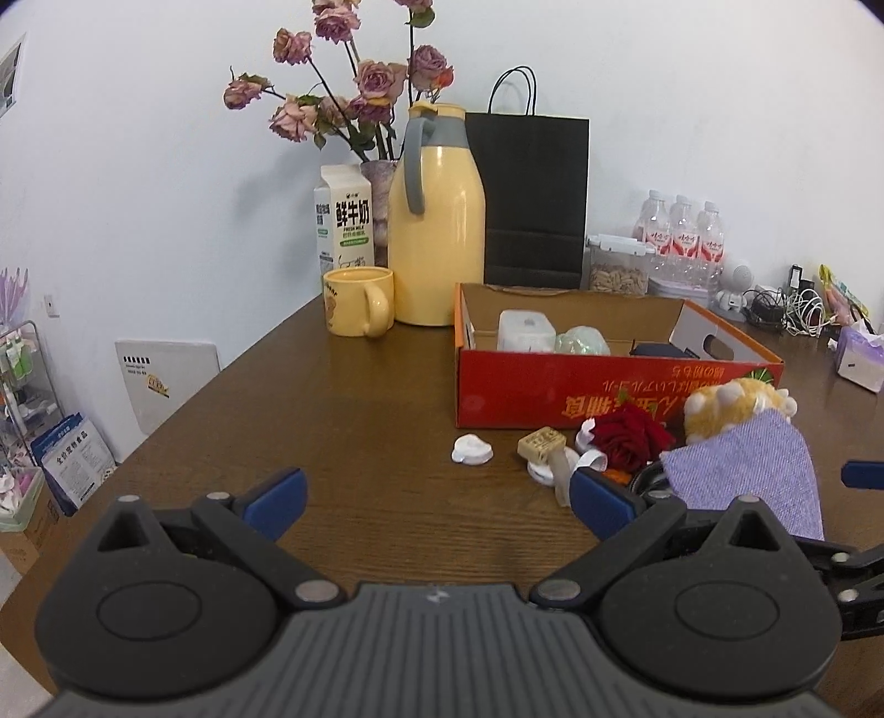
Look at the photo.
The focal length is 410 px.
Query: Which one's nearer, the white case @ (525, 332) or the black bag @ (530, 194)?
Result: The white case
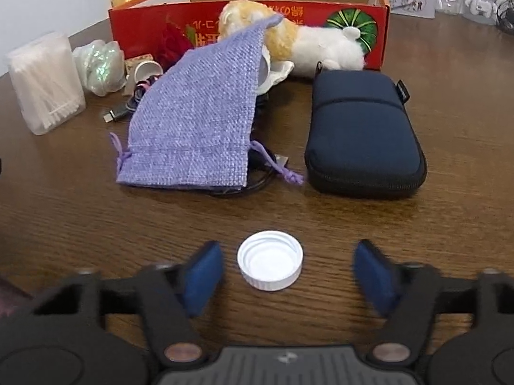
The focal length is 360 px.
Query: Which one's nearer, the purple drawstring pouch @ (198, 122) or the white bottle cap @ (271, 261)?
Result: The white bottle cap
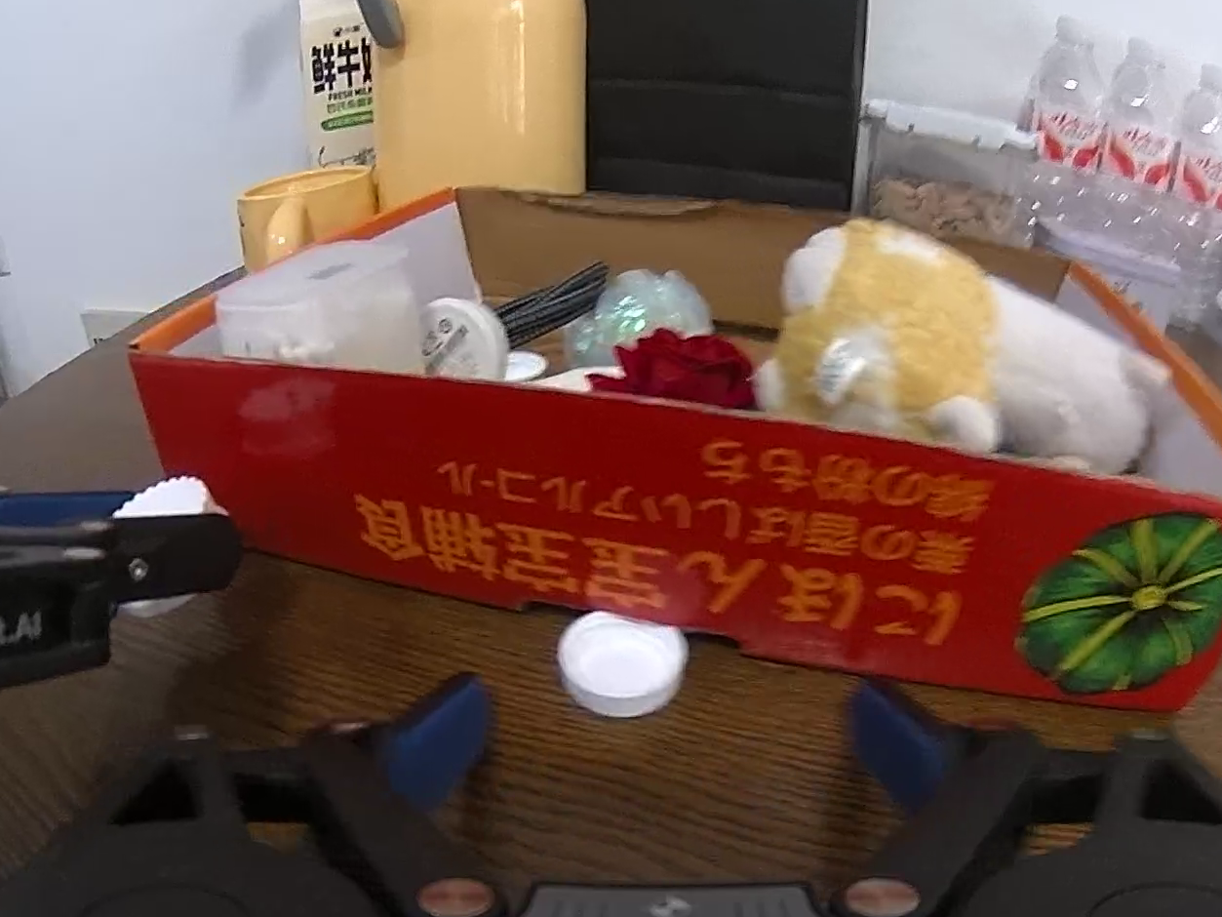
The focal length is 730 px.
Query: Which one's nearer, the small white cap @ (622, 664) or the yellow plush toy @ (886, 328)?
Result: The yellow plush toy
